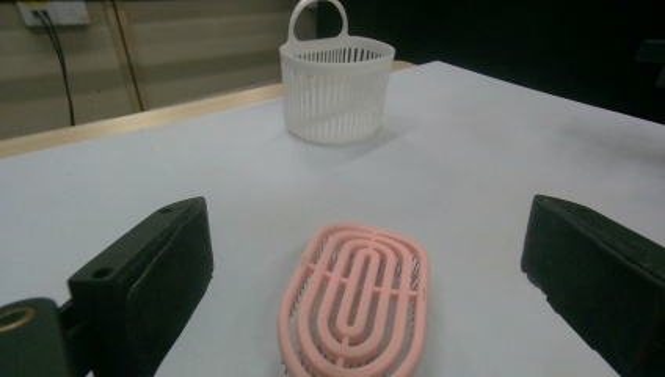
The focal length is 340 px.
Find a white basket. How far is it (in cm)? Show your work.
Position in the image: (336, 90)
Edge pixels: (283, 72), (389, 72)
Size in the image = 389 - 283 = 106 px
Physical size ~ 11.5 cm
Distance = focal length * physical size / size in the image = 340 * 11.5 / 106 = 36.9 cm
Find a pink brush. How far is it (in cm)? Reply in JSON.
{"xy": [356, 302], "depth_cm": 18.7}
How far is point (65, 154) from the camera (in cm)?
33.1
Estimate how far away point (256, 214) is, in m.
0.28
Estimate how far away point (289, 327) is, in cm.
16.7
